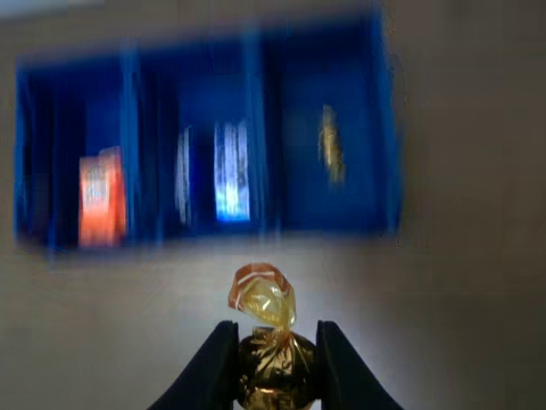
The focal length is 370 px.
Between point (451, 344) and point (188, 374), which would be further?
point (451, 344)

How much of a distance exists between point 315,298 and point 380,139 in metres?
0.148

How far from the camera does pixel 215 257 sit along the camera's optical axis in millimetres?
348

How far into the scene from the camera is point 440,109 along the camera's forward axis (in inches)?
12.57

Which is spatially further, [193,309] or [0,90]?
[0,90]

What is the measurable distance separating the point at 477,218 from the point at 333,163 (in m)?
0.130

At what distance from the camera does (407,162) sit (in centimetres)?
32.1

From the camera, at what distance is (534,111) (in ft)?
1.000

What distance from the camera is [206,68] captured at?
0.324 metres

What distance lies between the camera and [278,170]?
316mm

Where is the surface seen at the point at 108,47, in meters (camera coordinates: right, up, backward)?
(-0.169, 0.163, -0.389)

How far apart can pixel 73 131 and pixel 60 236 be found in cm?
9.4

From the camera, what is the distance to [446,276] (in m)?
0.308

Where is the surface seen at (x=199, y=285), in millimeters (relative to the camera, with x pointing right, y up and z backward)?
(-68, -75, -349)

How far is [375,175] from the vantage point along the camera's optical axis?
31.0 centimetres

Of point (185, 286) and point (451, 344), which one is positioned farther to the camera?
point (185, 286)

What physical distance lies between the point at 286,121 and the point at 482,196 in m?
0.181

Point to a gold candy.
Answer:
(262, 298)
